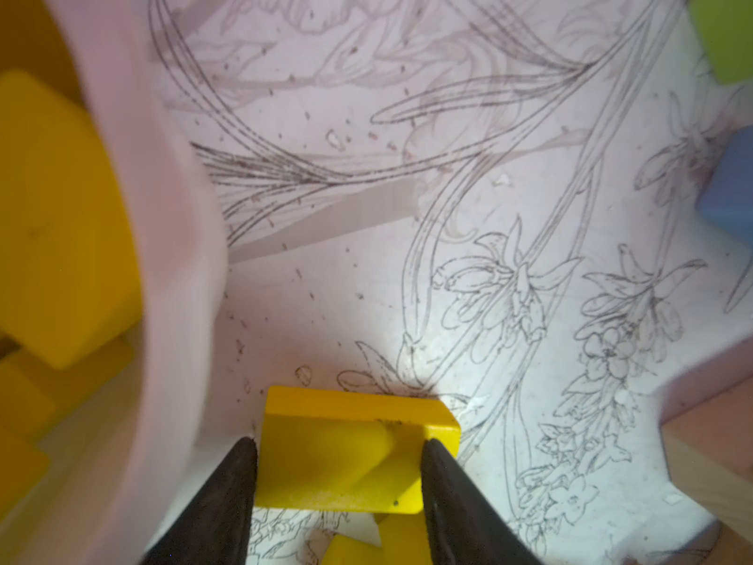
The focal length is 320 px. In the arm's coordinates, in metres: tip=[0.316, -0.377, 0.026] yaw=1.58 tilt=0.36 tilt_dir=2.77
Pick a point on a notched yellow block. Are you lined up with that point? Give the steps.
Notched yellow block: pixel (336, 416)
Spot straight below the gripper: (341, 456)
Gap right in the image ≈ -0.002 m
Gap up in the image ≈ 0.013 m
Image right, in the arm's axes = (cos(yaw), sin(yaw)) = (cos(1.58), sin(1.58)) = (-0.009, 1.000)
Image up, in the arm's axes = (-sin(yaw), cos(yaw)) = (-1.000, -0.009)
Move = gap right × image right + gap up × image up = -0.002 × (-0.009, 1.000) + 0.013 × (-1.000, -0.009) = (-0.013, -0.002) m
Goal = tip + move = (0.316, -0.377) + (-0.013, -0.002) = (0.303, -0.379) m
Length of the move = √((-0.013)² + (-0.002)²) = 0.013 m
Lined up (within 0.02 m)? 0.013 < 0.02, so yes
